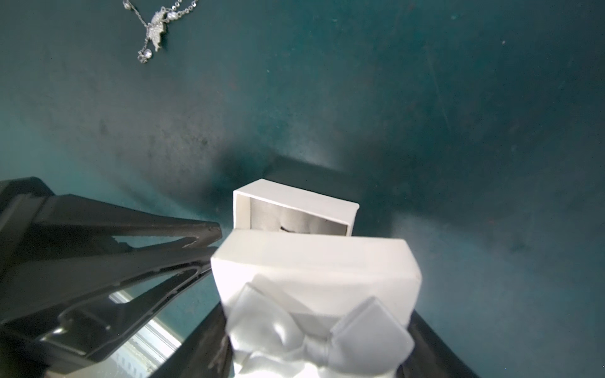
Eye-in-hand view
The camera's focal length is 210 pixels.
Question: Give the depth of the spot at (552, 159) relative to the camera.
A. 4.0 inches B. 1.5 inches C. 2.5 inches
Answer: A

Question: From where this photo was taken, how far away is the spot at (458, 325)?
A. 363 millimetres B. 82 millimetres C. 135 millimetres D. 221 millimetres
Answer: C

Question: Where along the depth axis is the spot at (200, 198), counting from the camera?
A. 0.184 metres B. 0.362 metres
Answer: A

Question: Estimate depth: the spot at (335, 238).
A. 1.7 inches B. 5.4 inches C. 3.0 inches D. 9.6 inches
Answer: C

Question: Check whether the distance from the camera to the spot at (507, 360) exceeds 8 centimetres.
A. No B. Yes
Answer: B

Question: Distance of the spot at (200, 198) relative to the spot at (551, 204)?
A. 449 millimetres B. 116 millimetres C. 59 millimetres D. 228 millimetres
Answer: D

